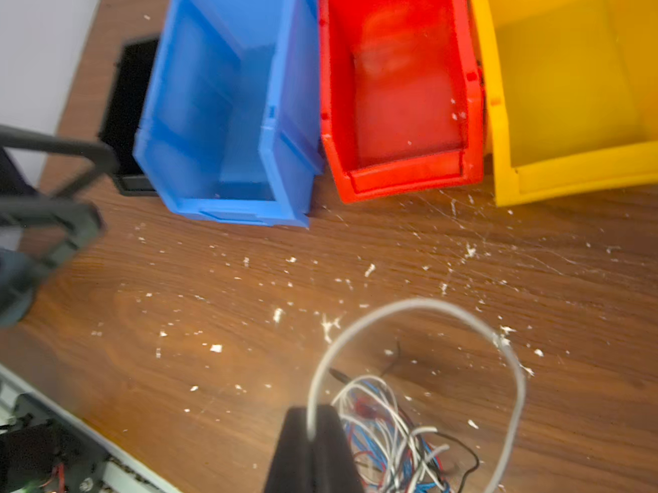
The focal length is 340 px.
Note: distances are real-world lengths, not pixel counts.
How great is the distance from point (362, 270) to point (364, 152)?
11.6 centimetres

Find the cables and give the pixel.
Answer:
(387, 443)

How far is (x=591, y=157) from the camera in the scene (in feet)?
0.82

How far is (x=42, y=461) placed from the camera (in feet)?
1.23

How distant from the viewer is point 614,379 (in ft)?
0.87

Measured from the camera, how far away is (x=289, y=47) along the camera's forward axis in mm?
289

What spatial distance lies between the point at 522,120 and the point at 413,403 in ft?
0.82

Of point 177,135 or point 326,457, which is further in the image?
point 177,135

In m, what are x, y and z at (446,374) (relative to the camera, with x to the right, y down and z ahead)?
(0.096, 0.098, 0.296)

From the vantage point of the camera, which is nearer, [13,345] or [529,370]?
[529,370]

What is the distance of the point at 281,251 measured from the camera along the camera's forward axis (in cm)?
36.4

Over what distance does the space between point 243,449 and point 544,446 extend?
0.25 metres

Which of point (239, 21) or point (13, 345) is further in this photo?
point (13, 345)

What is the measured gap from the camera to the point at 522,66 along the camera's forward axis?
324 millimetres

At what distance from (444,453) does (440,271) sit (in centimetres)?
13.6

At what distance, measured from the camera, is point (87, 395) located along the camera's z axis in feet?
1.32

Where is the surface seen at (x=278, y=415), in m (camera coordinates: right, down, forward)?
(-0.050, 0.152, 0.327)

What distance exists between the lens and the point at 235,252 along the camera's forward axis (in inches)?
15.04
